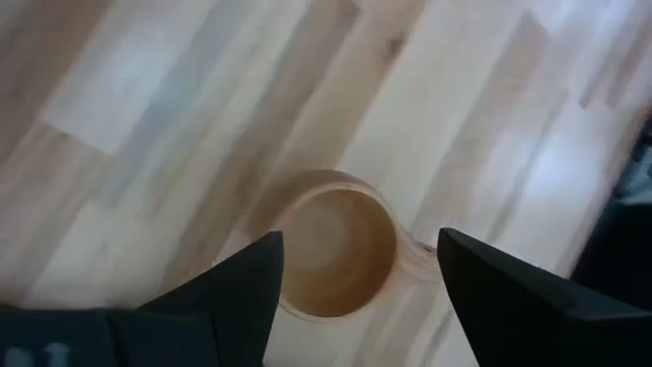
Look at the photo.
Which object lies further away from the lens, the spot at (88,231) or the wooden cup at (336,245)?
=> the wooden cup at (336,245)
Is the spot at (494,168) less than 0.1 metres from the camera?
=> no
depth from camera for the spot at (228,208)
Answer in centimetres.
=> 23.7 centimetres
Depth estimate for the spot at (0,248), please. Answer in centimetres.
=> 19.0 centimetres
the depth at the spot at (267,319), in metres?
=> 0.088 metres
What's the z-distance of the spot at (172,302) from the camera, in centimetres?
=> 6.1 centimetres
